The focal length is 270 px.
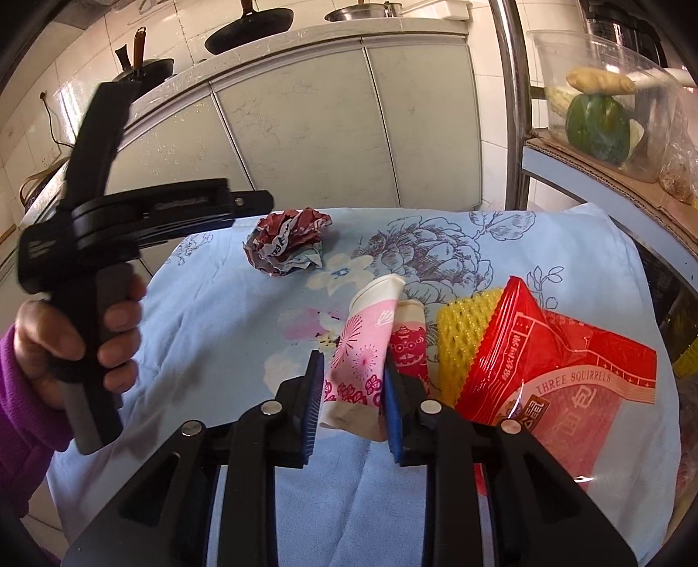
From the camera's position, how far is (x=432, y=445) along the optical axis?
6.4cm

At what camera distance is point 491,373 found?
86mm

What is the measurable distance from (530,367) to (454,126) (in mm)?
899

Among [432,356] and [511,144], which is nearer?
[432,356]

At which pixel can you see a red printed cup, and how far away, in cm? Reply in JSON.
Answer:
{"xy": [407, 349], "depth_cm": 11.6}

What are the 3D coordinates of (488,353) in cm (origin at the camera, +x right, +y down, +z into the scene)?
(5.3, 2.5, 9.0)

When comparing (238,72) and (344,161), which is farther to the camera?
(344,161)

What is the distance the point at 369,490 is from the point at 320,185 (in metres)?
0.718

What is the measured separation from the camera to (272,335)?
185 mm

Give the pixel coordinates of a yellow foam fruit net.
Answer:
(464, 336)

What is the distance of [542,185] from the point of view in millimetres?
635

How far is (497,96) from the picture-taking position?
589 millimetres

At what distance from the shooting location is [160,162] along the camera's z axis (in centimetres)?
48.6

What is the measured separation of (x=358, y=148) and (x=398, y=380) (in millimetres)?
715

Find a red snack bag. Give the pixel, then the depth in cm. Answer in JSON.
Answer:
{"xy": [562, 374], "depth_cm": 6.3}

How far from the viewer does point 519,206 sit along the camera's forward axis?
1.146ft

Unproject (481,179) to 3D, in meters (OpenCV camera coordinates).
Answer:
(0.513, -0.423, 0.897)

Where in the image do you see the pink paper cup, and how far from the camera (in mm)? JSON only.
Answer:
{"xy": [364, 344], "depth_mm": 116}

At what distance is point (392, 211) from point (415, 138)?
25.03 inches

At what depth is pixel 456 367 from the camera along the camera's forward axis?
118mm

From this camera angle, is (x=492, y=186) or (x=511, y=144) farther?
(x=492, y=186)

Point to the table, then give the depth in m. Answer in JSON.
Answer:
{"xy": [218, 313], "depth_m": 0.215}
